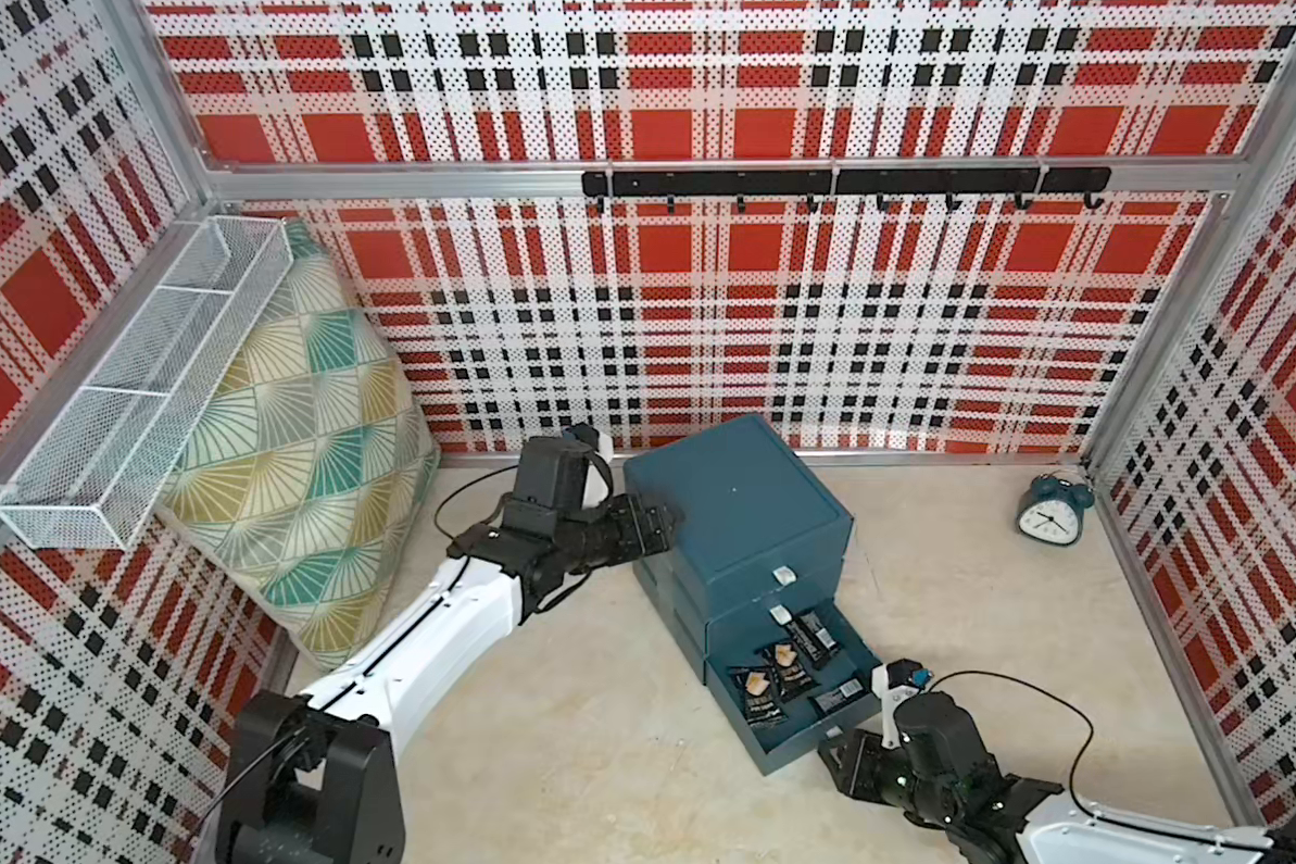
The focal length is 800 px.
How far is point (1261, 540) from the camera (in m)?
0.928
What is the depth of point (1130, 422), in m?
1.181
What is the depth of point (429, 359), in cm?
115.5
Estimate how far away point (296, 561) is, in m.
0.893
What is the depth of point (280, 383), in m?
0.861
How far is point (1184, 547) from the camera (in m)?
1.075
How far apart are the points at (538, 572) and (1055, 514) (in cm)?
77.7
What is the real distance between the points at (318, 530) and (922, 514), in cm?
84.5
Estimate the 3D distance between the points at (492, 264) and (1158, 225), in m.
0.841
